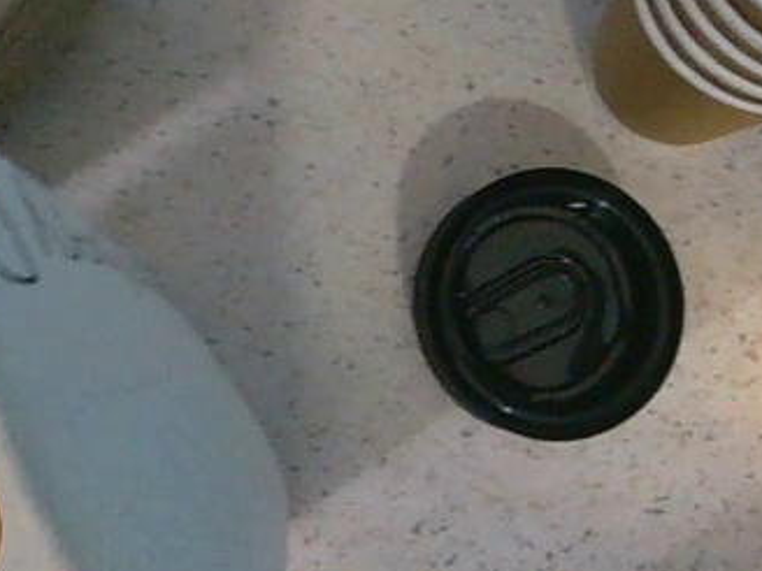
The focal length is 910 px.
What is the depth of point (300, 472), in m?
0.32
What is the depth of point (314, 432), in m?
0.33
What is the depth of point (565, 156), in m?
0.36
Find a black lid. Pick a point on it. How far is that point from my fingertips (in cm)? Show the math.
Where the fingertips would meet: pixel (395, 488), depth ≈ 9.3 cm
Black lid: pixel (547, 282), depth ≈ 31.9 cm
Ahead = object depth - fingertip depth = 31.9 - 9.3 = 22.6 cm
Right of the fingertips ≈ 5.6 cm
Down from the fingertips ≈ 1.1 cm
Distance = √(ahead² + right² + down²) = √(22.6² + 5.6² + 1.1²) = 23.3 cm
